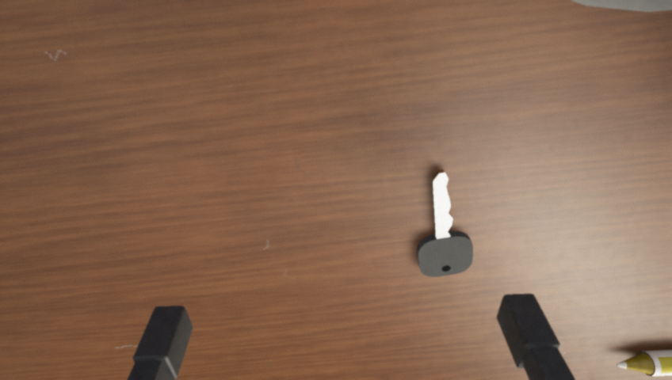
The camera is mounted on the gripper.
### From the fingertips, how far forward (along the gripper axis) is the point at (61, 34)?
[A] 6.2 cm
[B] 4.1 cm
[B]

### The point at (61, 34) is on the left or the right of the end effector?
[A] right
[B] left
[B]

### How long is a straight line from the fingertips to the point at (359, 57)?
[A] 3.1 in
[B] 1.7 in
[A]

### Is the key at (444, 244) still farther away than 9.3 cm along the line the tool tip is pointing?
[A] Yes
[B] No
[B]

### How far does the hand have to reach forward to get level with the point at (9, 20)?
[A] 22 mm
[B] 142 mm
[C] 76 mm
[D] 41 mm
[D]

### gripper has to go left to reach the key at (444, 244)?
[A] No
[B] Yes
[A]

